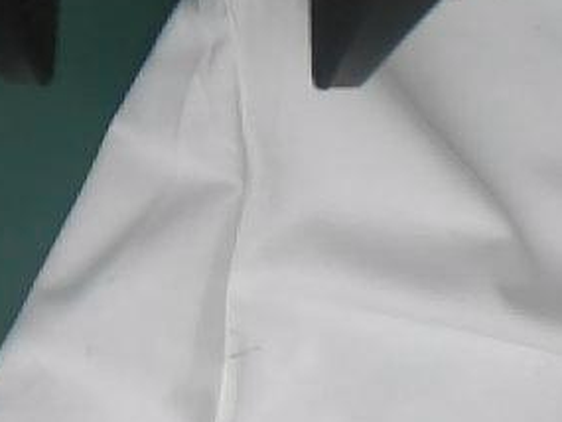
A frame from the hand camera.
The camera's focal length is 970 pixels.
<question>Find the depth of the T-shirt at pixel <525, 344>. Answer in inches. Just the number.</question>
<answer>13.1</answer>
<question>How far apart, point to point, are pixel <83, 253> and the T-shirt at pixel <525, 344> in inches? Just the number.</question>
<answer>5.9</answer>
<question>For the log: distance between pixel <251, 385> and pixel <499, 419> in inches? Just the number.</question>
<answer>3.3</answer>
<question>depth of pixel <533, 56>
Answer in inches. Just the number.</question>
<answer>13.0</answer>
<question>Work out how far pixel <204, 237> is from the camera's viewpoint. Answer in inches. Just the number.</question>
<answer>12.7</answer>
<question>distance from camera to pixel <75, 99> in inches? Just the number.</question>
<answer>12.7</answer>
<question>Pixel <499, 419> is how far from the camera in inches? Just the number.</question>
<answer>13.2</answer>
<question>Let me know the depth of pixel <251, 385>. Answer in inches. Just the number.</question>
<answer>12.9</answer>
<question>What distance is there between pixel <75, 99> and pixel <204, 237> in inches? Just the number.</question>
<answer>2.5</answer>
